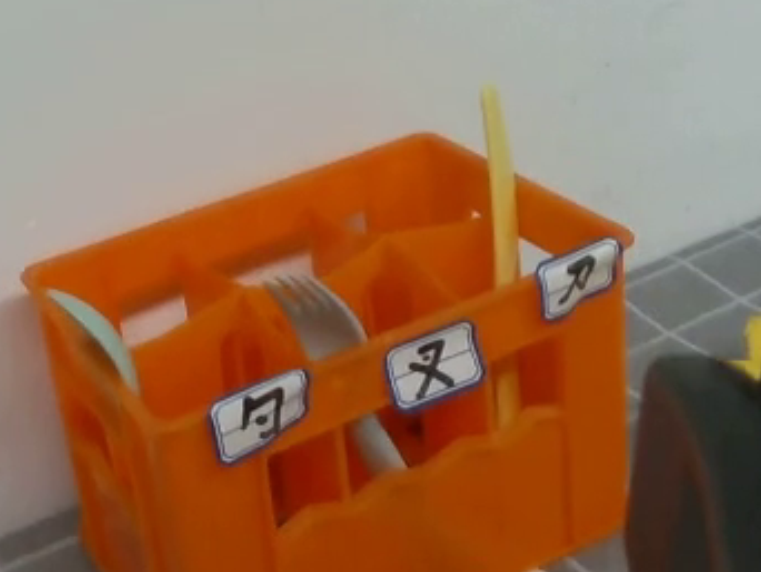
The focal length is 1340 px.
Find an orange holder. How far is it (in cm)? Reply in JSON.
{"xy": [281, 537], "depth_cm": 47.1}
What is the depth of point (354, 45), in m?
0.616
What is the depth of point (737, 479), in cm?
8.9
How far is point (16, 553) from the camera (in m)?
0.598
